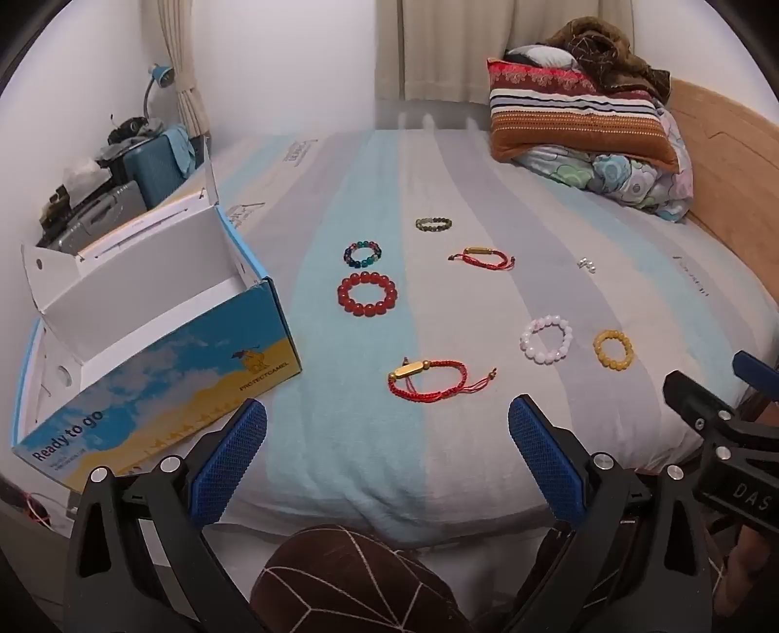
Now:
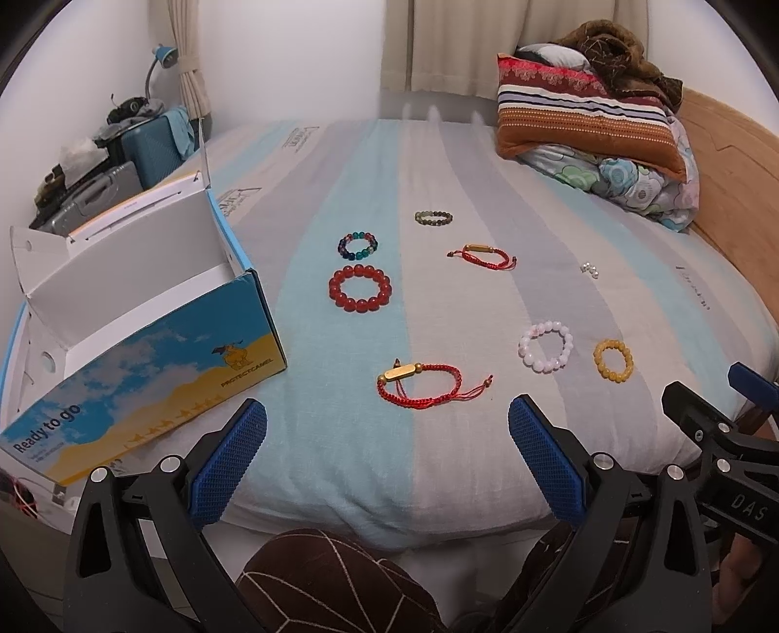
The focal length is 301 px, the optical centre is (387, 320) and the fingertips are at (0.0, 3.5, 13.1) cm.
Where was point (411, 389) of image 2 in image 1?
[420, 384]
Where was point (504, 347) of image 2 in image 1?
[506, 342]
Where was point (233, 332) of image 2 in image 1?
[251, 337]
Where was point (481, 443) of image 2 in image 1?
[489, 433]
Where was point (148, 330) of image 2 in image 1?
[171, 337]
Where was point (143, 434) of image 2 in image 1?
[164, 439]
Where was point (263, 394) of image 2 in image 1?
[279, 396]
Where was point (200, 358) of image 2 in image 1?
[220, 363]
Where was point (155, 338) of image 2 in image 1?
[178, 344]
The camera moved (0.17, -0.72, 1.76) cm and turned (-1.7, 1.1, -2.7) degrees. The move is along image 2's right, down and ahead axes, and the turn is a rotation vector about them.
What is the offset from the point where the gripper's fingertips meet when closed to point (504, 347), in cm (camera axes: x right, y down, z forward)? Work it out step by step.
Same point in image 1: (506, 342)
Lens distortion: small
With the camera's turn undone = (506, 342) rotated by (1.7, -1.1, 2.7) degrees = (498, 338)
Shift in y = 338 - 347 = -9 px, too small to triangulate
Depth by eye: about 29.6 cm
Right of the camera: about 12.2 cm
Down from the camera: about 2.8 cm
From the fingertips = (right, down, depth) - fingertips = (12.2, 2.8, 29.6) - (0.0, 3.5, 13.1) = (12.2, -0.7, 16.5) cm
Between the fingers? no
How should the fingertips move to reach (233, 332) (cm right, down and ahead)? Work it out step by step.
Same point in image 1: (251, 337)
Lens distortion: too large to triangulate
Depth by eye: about 21.0 cm
Right of the camera: about -11.9 cm
Down from the camera: about 0.9 cm
From the fingertips = (right, down, depth) - fingertips = (-11.9, 0.9, 21.0) - (0.0, 3.5, 13.1) = (-11.9, -2.6, 7.9) cm
Between the fingers? no
